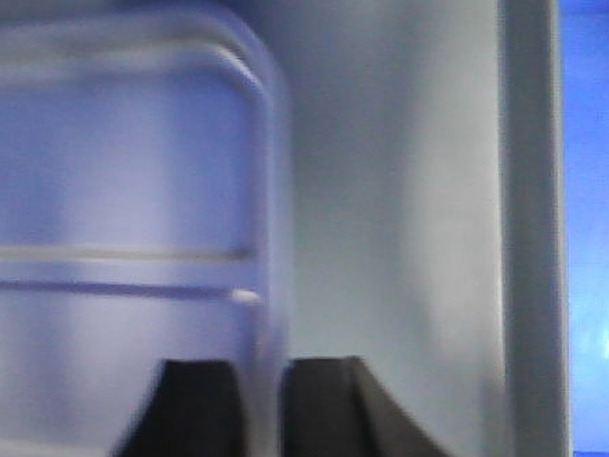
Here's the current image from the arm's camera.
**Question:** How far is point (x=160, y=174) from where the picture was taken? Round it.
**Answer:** 15 centimeters

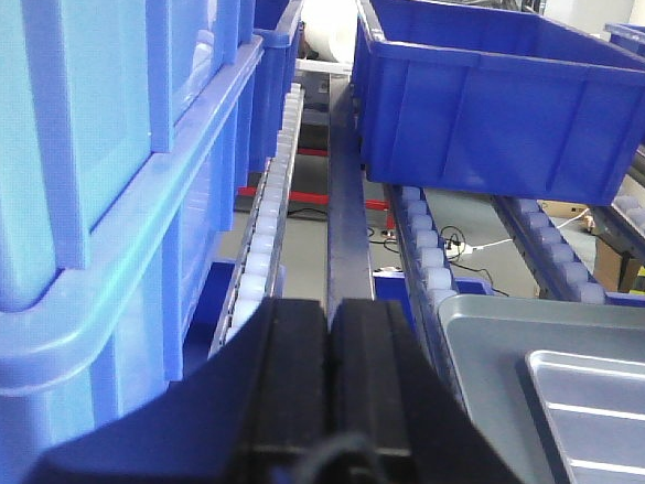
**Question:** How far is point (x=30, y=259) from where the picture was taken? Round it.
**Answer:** 17 centimeters

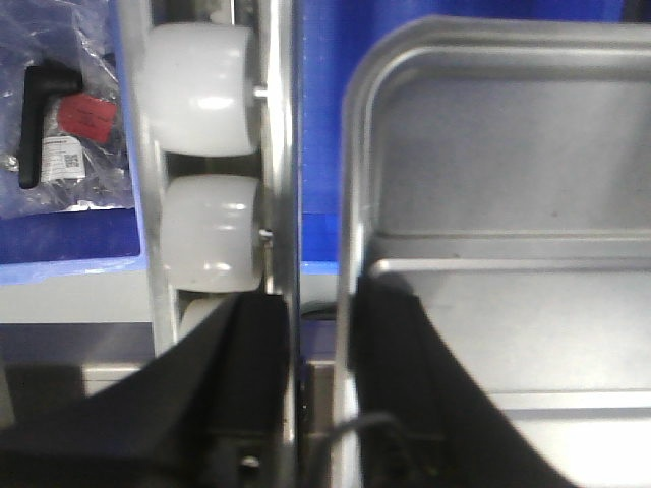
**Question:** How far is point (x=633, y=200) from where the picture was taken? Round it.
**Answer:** 12 centimeters

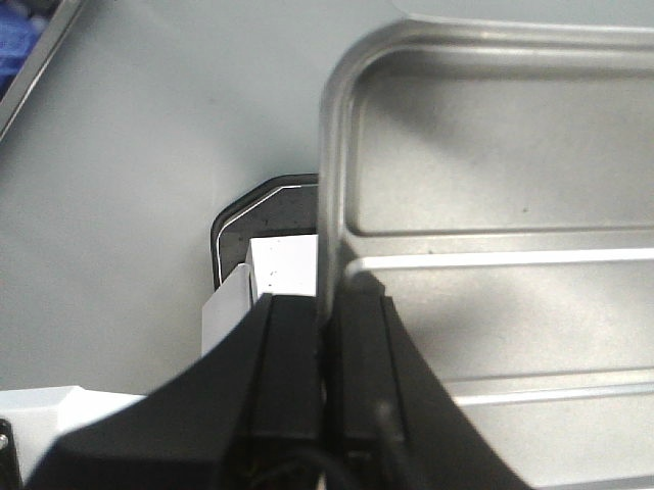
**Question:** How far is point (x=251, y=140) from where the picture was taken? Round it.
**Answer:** 97 centimeters

